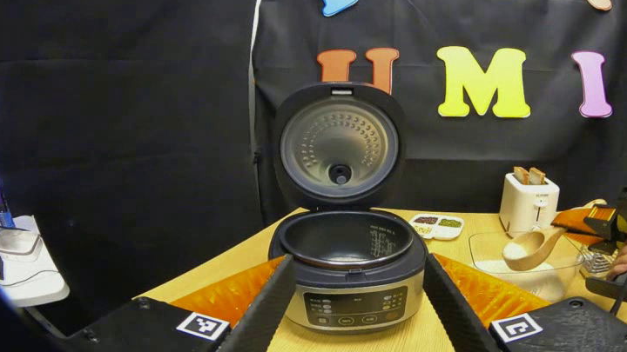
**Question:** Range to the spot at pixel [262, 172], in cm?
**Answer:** ~116 cm

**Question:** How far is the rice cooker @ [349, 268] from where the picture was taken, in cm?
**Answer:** ~31 cm

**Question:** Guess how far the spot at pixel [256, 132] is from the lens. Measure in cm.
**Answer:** ~112 cm

